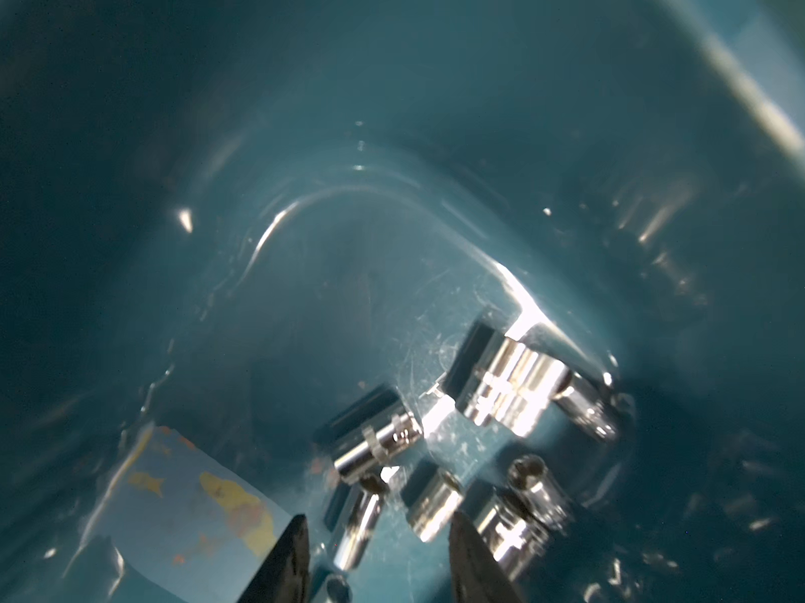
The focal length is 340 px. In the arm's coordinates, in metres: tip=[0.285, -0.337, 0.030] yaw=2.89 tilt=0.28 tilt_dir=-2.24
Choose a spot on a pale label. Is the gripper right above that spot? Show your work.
Pale label: at (196, 501)
Where the gripper would land: (376, 471)
Offset right in the image: about -0.056 m
Offset up in the image: about -0.005 m
Image right, in the arm's axes = (cos(yaw), sin(yaw)) = (cos(2.89), sin(2.89)) = (-0.969, 0.249)
Image up, in the arm's axes = (-sin(yaw), cos(yaw)) = (-0.249, -0.969)
Move = offset right * image right + offset up * image up = -0.056 * (-0.969, 0.249) + (-0.005) * (-0.249, -0.969) = (0.056, -0.009) m
New position = tip + move = (0.285, -0.337) + (0.056, -0.009) = (0.341, -0.346) m
Distance to move = sqrt(0.056^2 + (-0.009)^2) = 0.057 m
Lined up (within 0.02 m)? 0.057 >= 0.02, so no
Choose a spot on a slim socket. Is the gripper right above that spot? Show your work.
Slim socket: at (358, 522)
Where the gripper would land: (376, 471)
Offset right in the image: about -0.007 m
Offset up in the image: about -0.018 m
Image right, in the arm's axes = (cos(yaw), sin(yaw)) = (cos(2.89), sin(2.89)) = (-0.969, 0.249)
Image up, in the arm's axes = (-sin(yaw), cos(yaw)) = (-0.249, -0.969)
Move = offset right * image right + offset up * image up = -0.007 * (-0.969, 0.249) + (-0.018) * (-0.249, -0.969) = (0.011, 0.016) m
New position = tip + move = (0.285, -0.337) + (0.011, 0.016) = (0.296, -0.321) m
Distance to move = sqrt(0.011^2 + 0.016^2) = 0.019 m
Lined up (within 0.02 m)? 0.019 < 0.02, so yes
